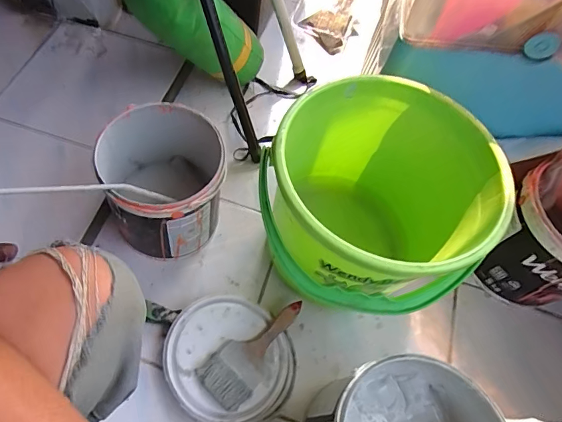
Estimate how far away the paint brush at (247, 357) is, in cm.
58.3
